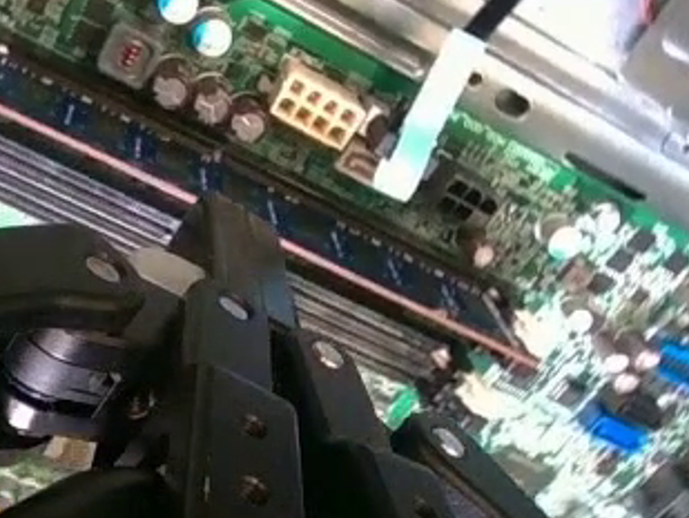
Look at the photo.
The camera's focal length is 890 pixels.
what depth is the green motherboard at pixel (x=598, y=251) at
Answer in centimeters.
23.2 cm
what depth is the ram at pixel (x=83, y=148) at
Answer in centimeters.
16.4 cm
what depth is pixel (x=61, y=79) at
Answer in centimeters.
18.0 cm
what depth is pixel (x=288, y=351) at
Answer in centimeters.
12.3 cm
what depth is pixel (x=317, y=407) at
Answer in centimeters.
11.1 cm
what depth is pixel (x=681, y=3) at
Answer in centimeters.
20.9 cm
